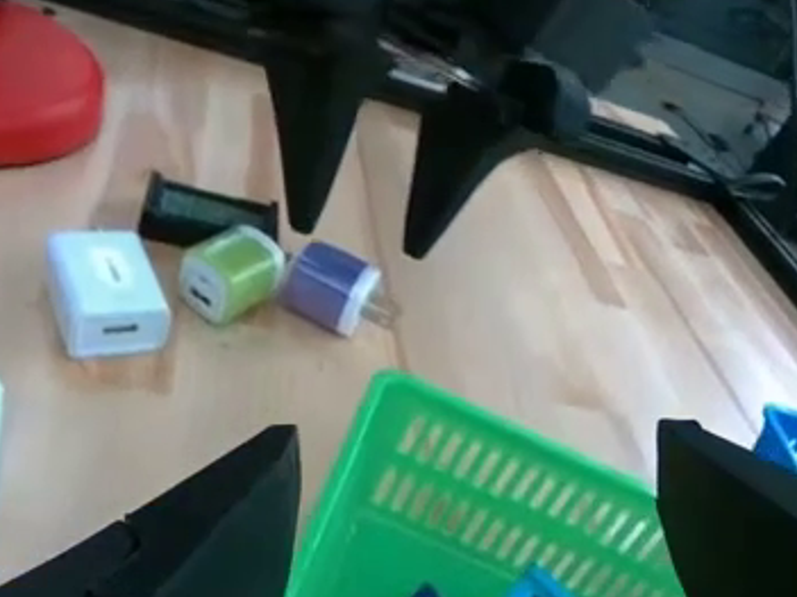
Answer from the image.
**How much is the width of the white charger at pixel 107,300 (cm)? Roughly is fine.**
about 4 centimetres

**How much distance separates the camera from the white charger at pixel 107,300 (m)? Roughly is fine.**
about 0.27 metres

